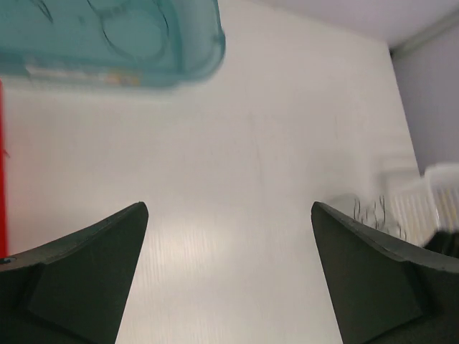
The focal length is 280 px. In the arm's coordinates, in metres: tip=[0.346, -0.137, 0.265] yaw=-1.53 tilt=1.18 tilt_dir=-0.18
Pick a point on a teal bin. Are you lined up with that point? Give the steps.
Teal bin: at (150, 43)
Going straight down, the gripper lands at: (140, 230)
Gap right in the image ~ -0.005 m (as if seen from straight overhead; perspective puts the point's pixel right of the landing spot)
Gap up in the image ~ 0.288 m
Image right, in the arm's axes = (cos(yaw), sin(yaw)) = (cos(-1.53), sin(-1.53)) = (0.041, -0.999)
Image up, in the arm's axes = (-sin(yaw), cos(yaw)) = (0.999, 0.041)
Move = gap right * image right + gap up * image up = -0.005 * (0.041, -0.999) + 0.288 * (0.999, 0.041) = (0.288, 0.017) m
Target = tip + move = (0.346, -0.137) + (0.288, 0.017) = (0.634, -0.120) m
Length of the move = sqrt(0.288**2 + 0.017**2) = 0.289 m
Lined up (within 0.02 m)? 0.289 >= 0.02, so no
